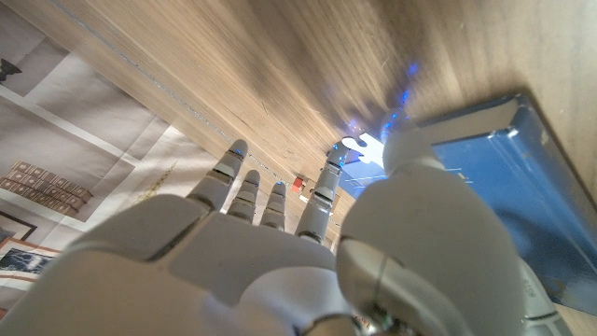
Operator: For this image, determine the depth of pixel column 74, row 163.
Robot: 18.1 in
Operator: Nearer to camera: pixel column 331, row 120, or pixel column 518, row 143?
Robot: pixel column 518, row 143
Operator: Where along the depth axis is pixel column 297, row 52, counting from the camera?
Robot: 5.4 in
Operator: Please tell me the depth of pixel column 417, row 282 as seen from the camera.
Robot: 1.8 in
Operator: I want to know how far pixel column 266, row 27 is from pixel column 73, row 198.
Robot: 23.0 in
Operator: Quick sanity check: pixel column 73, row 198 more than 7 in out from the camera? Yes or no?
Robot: yes
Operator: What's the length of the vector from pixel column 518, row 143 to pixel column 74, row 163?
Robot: 27.5 in
